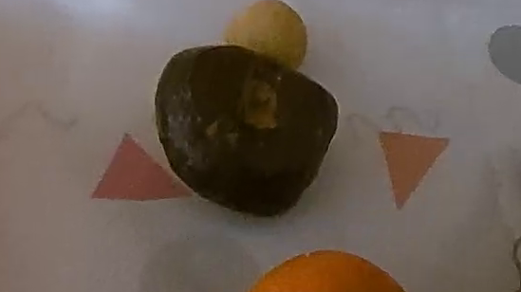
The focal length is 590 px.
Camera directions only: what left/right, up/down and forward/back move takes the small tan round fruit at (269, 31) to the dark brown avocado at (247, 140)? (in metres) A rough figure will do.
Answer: left by 0.00 / down by 0.04 / back by 0.04
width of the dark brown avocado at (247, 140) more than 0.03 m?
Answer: yes
